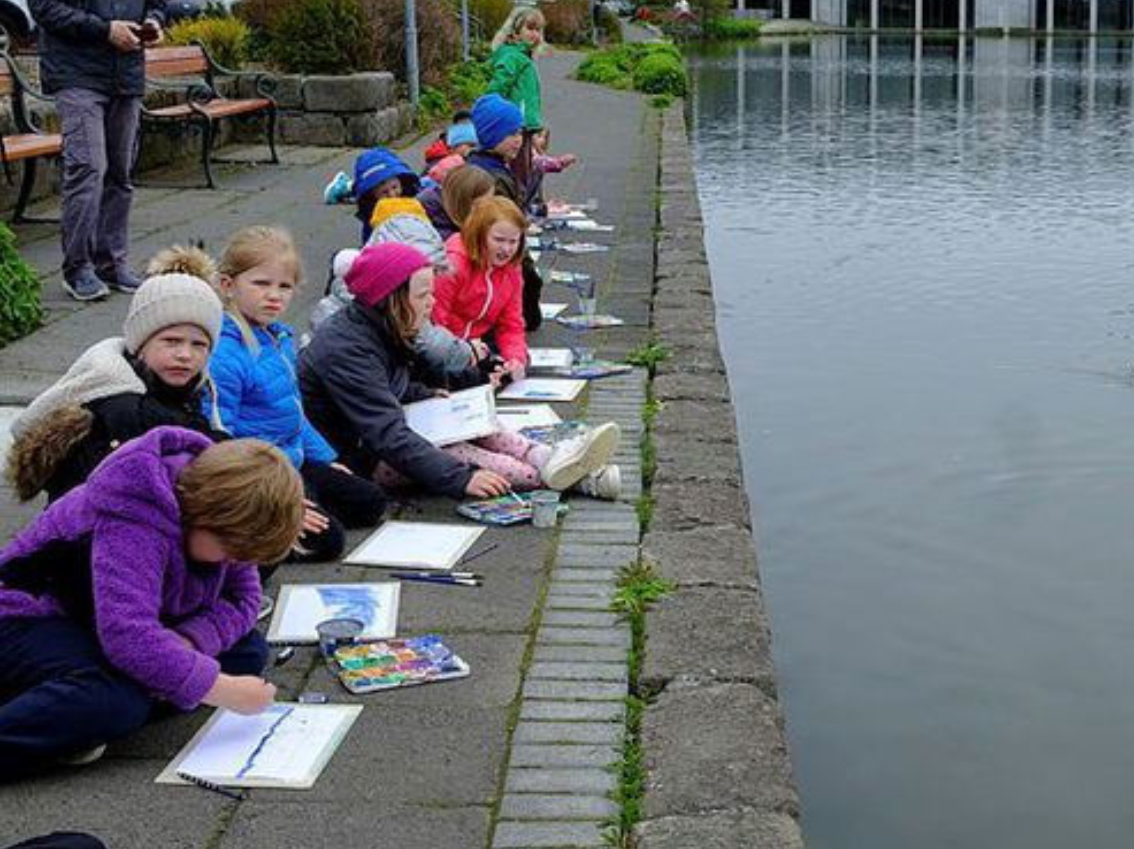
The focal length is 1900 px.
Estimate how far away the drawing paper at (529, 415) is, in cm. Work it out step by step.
Opposite edges: (497, 417), (561, 418)
Physical size ≈ 23.9 cm
Size in pixels = √((561 − 497)² + (418 − 417)²) = 64 px
Depth = focal length × physical size / size in pixels = 1900 × 23.9 / 64 = 709.5 cm
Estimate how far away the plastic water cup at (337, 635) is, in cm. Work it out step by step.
Opposite edges: (315, 629), (365, 629)
Physical size ≈ 11.8 cm
Size in pixels = 365 − 315 = 50 px
Depth = focal length × physical size / size in pixels = 1900 × 11.8 / 50 = 448.4 cm
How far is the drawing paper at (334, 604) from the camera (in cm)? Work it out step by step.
Opposite edges: (271, 615), (399, 611)
Physical size ≈ 32.5 cm
Size in pixels = √((399 − 271)² + (615 − 611)²) = 128 px
Depth = focal length × physical size / size in pixels = 1900 × 32.5 / 128 = 482.4 cm
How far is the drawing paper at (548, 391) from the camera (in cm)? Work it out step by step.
Opposite edges: (502, 389), (584, 390)
Physical size ≈ 32.5 cm
Size in pixels = √((584 − 502)² + (390 − 389)²) = 82 px
Depth = focal length × physical size / size in pixels = 1900 × 32.5 / 82 = 753.0 cm
